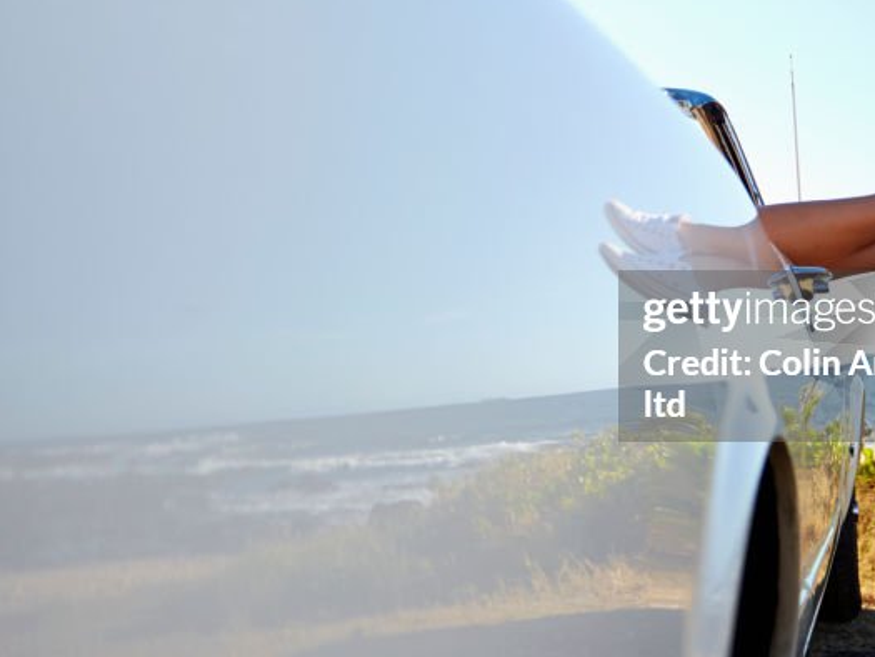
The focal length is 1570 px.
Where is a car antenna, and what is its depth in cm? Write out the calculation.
Position in the image: (795, 132)
Endpoints: (792, 52), (799, 202)
Size in the image = √((799 − 792)² + (202 − 52)²) = 150 px
Real size ≈ 25.5 cm
Distance = focal length × real size ÷ size in the image = 1570 × 25.5 ÷ 150 = 266.9 cm
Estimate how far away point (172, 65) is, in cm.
105.7
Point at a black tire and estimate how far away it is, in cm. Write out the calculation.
Position in the image: (845, 572)
Endpoints: (837, 621), (855, 504)
Size in the image = √((855 − 837)² + (621 − 504)²) = 118 px
Real size ≈ 22.7 cm
Distance = focal length × real size ÷ size in the image = 1570 × 22.7 ÷ 118 = 302.0 cm
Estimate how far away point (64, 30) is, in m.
1.02
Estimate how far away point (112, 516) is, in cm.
98.9
